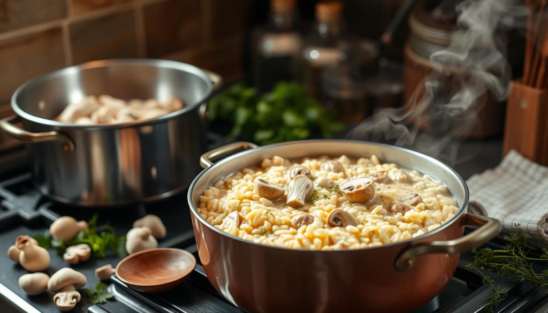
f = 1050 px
What's the span of the pot rim @ (349,251) along its longest direction?
Answer:
0.252 metres
I need the length of the mushroom cap @ (66,280).
Answer:
0.038 metres
Checking: how far is the mushroom cap @ (66,280) from my camera right now?
Answer:
1.058 metres
Actual length of the brown mushroom @ (358,189), please.
Answer:
0.033 metres
